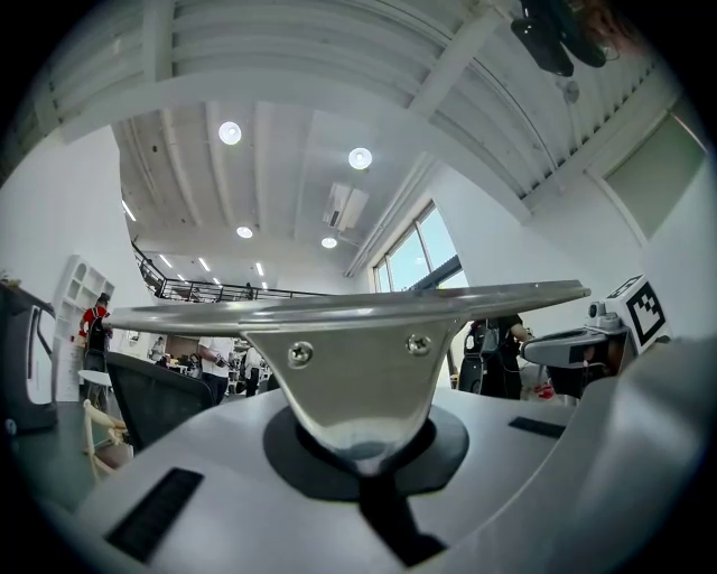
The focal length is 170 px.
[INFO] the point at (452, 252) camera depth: 125.5in
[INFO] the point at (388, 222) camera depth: 176.7in
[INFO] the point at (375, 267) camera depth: 233.2in
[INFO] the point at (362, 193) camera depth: 163.8in
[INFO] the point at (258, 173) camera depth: 148.3in
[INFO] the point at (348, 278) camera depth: 268.7in
